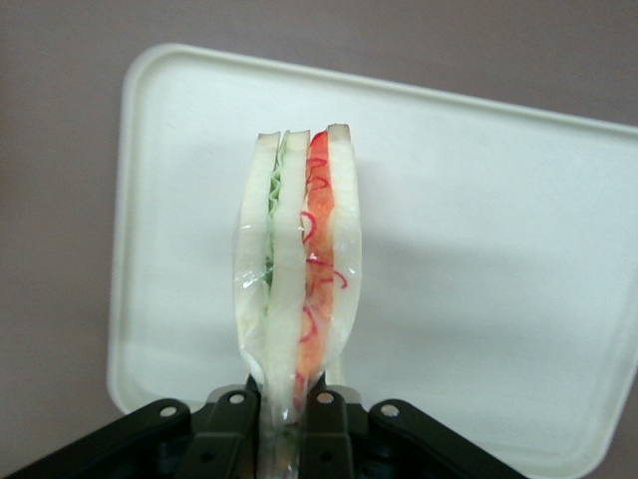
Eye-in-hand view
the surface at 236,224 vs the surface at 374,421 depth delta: 144 millimetres.
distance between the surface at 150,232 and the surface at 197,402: 134 millimetres.
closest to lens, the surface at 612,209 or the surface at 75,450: The surface at 75,450.
